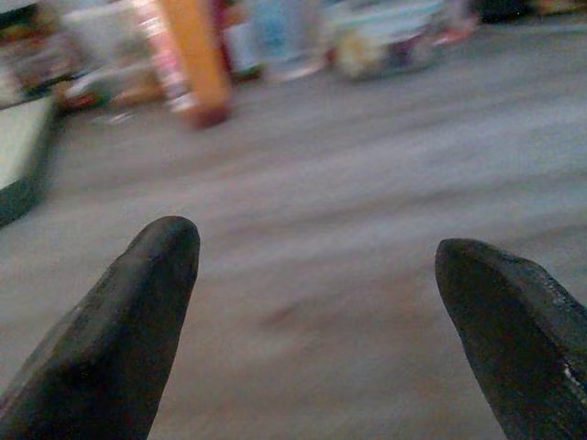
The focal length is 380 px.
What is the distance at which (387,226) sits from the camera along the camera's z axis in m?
0.18

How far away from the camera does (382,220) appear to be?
7.32 inches

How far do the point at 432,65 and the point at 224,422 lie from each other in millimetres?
372

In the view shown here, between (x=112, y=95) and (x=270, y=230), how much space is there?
421 mm

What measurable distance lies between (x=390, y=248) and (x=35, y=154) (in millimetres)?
347

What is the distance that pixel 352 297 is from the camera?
148mm

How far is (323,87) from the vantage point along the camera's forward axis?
0.39 meters

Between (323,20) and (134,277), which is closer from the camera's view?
(134,277)

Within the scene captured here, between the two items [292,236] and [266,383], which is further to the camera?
[292,236]

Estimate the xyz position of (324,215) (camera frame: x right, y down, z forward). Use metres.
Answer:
(0.014, 0.000, 0.199)

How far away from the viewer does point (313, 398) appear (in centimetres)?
11.7

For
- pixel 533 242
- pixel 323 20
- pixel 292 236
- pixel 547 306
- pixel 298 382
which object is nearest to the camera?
pixel 547 306

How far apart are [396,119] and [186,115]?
0.19 meters

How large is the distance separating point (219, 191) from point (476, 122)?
0.18m

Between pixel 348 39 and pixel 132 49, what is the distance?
0.28 meters

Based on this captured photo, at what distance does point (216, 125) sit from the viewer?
1.173ft

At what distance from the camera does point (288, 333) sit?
140 mm

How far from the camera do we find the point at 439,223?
0.17 metres

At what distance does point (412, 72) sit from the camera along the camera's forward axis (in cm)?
37.0

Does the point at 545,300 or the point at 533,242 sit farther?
the point at 533,242

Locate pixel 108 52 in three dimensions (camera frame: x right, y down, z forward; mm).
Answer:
(-248, -215, 484)

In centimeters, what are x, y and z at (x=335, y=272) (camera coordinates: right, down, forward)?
(1.6, 2.5, 16.2)

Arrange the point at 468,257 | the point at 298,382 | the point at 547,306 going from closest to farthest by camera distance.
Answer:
1. the point at 547,306
2. the point at 468,257
3. the point at 298,382
